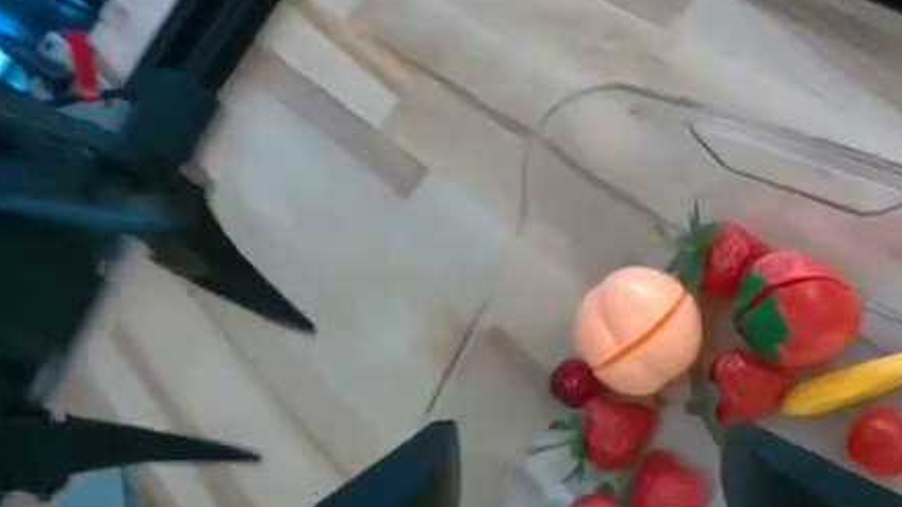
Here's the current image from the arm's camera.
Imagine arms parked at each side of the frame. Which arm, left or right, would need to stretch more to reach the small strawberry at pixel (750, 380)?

left

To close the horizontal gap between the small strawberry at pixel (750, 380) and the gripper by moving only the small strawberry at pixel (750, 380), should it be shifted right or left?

left

